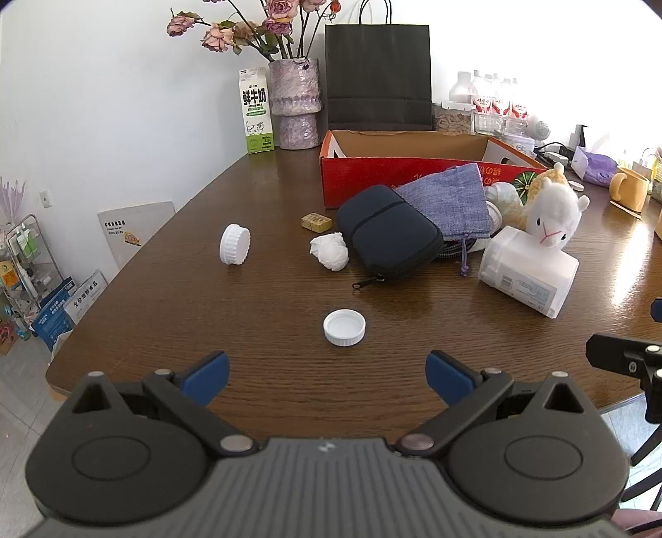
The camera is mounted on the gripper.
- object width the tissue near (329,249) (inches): 1.1
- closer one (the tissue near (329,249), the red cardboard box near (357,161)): tissue
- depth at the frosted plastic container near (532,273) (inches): 8.6
